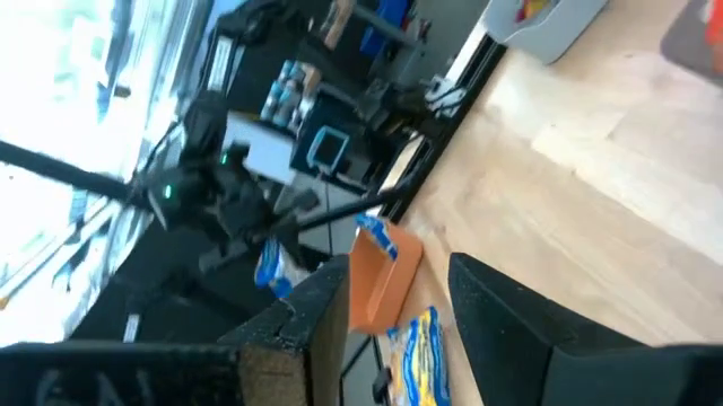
Describe the move, relative to the hand, that would put the fingertips at the blue-and-yellow Maruchan noodle packet @ (420, 381). Use centimetres. Round it.
Answer:
6 cm to the right, 32 cm down, 26 cm forward
